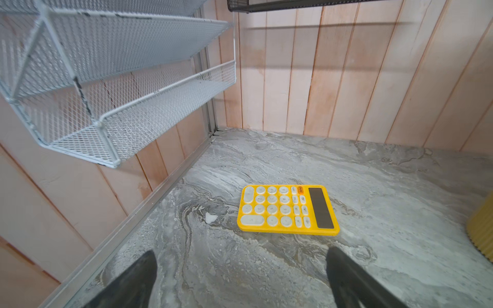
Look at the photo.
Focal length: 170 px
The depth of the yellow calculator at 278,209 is 261 mm.
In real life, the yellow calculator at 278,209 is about 137 mm long.
